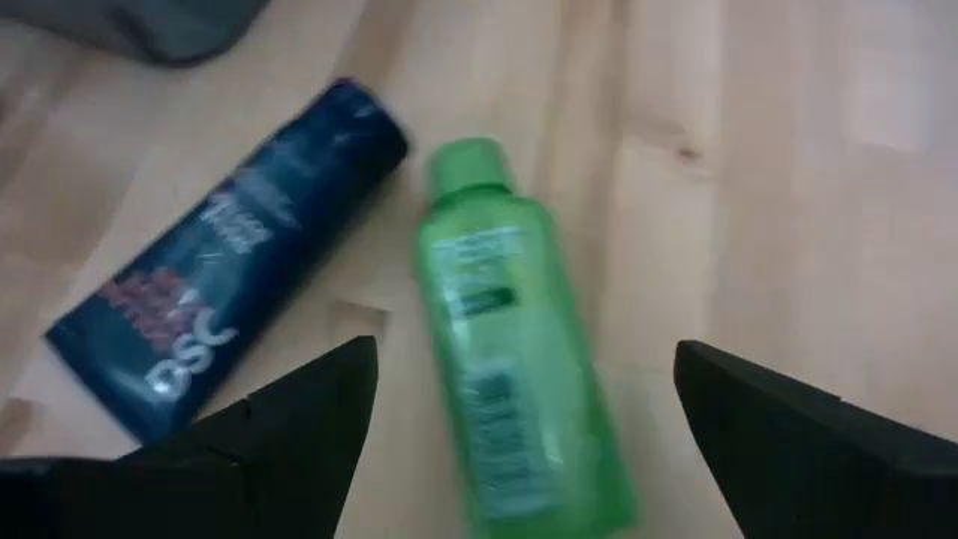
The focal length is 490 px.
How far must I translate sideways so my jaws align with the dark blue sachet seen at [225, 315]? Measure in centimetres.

7.3 centimetres to the left to line up with the dark blue sachet seen at [225, 315].

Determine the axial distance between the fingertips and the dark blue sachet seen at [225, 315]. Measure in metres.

0.011 metres forward.

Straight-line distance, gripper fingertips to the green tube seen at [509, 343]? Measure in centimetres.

I estimate 0.9 centimetres.

